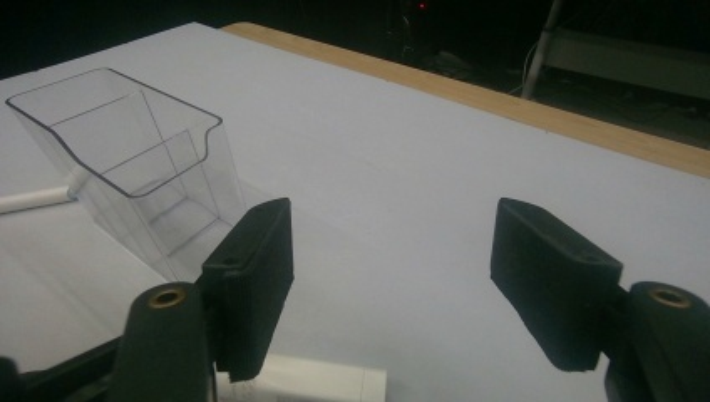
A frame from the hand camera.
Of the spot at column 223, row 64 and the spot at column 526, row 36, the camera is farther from the spot at column 526, row 36.
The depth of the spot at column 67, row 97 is 24 centimetres.
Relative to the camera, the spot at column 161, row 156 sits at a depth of 22 centimetres.
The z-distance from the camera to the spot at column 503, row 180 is 32 centimetres.
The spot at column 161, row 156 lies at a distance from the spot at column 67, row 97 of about 8 centimetres.
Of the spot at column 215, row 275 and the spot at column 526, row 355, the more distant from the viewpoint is the spot at column 526, row 355.
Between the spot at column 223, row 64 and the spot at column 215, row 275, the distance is 51 centimetres.
